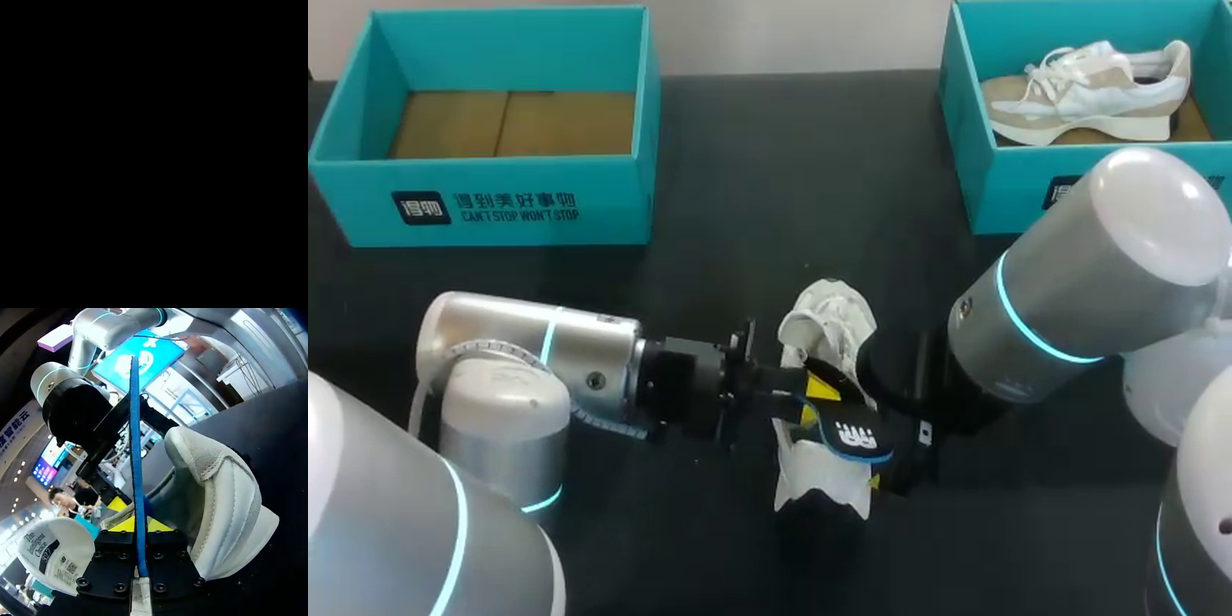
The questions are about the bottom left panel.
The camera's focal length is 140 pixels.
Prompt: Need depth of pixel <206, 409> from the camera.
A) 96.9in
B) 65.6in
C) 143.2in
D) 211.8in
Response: A

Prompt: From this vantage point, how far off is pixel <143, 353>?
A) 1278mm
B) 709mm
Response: A

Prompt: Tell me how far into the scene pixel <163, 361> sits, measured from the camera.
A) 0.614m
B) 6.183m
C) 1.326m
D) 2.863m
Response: C

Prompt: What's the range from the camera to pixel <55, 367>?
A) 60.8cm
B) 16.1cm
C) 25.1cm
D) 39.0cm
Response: B

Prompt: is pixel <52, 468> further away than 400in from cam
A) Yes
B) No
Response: B

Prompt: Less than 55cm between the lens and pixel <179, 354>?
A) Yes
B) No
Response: B

